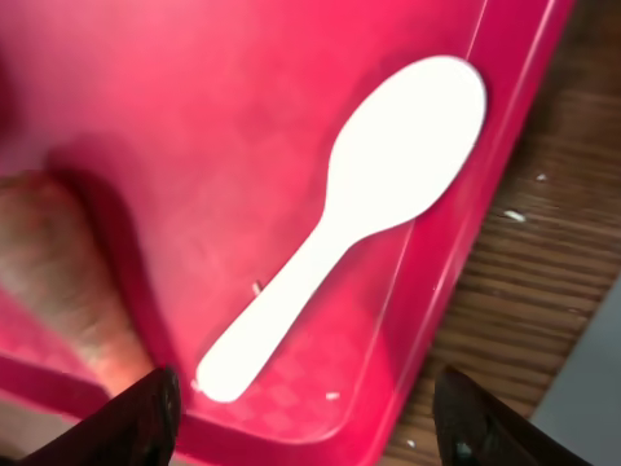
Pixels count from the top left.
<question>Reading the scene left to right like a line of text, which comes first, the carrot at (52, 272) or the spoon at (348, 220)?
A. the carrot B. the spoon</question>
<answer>A</answer>
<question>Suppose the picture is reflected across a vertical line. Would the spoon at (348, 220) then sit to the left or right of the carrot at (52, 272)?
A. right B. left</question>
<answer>B</answer>
